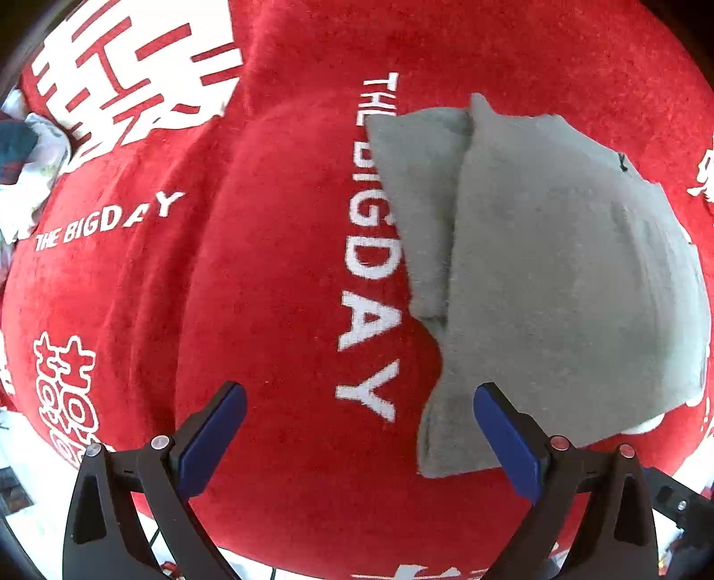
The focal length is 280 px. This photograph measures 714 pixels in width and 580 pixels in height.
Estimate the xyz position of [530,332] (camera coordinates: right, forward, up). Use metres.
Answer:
(0.098, 0.136, -0.016)

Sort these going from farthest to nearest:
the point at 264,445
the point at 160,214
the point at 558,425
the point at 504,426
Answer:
the point at 160,214 > the point at 264,445 > the point at 558,425 > the point at 504,426

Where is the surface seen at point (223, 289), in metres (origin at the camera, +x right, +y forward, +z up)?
(-0.095, 0.175, 0.010)

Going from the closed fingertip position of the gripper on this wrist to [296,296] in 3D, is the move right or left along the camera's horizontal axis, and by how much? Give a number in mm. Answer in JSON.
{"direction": "left", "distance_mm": 37}

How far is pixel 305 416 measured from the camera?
14.8 cm

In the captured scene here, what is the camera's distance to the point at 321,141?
19.2 cm

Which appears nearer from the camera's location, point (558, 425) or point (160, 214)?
point (558, 425)

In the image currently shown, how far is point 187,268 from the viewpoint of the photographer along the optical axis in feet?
0.63

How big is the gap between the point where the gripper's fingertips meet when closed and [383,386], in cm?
2.4

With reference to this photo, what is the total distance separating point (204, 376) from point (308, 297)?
94mm

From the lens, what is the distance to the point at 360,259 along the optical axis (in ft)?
0.53

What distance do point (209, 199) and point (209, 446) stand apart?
0.21 metres

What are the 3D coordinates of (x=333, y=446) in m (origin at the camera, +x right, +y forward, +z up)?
(-0.015, 0.143, -0.082)

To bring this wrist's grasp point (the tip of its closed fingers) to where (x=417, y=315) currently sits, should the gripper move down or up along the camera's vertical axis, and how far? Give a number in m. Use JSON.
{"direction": "up", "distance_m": 0.029}

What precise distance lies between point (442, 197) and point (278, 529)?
252mm

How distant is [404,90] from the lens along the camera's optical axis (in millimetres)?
202

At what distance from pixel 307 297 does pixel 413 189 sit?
0.302ft

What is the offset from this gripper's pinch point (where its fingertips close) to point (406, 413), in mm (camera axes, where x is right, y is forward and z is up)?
(27, 13, -26)

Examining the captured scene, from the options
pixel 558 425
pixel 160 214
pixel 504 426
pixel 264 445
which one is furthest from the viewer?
pixel 160 214

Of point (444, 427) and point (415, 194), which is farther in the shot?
point (415, 194)

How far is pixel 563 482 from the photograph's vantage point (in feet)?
0.14

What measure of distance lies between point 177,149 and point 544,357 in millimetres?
351

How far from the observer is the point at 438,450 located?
0.13 m

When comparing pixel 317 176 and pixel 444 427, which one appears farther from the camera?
pixel 317 176

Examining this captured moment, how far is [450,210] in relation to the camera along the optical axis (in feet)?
0.51

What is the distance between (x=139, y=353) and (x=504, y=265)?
0.27 m

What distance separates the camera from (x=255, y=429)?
0.15 metres
